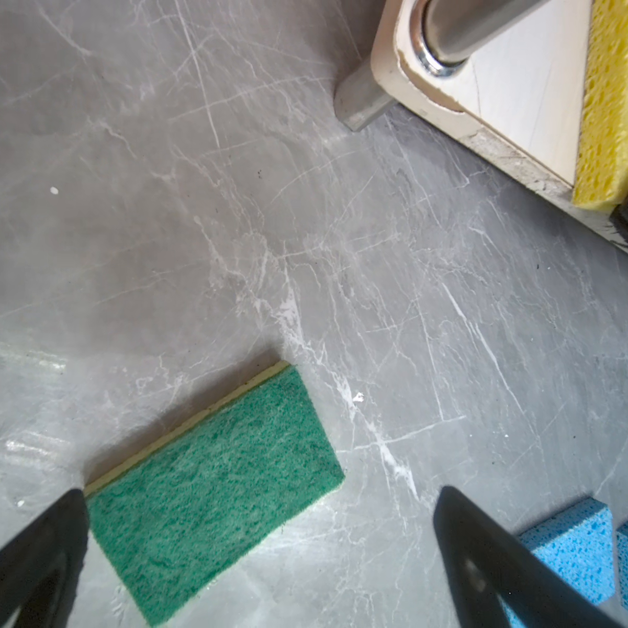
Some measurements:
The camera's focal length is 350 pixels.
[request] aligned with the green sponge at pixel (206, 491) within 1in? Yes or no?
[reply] No
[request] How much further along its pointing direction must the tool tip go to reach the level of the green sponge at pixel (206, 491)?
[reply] The forward distance from the fingertips along the tool axis to the green sponge at pixel (206, 491) is 5.1cm.
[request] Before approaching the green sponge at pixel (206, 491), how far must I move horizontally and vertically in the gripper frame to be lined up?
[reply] Aligning the claw with the green sponge at pixel (206, 491) in the gripper frame takes 2.7cm to the left and 6.0cm down.
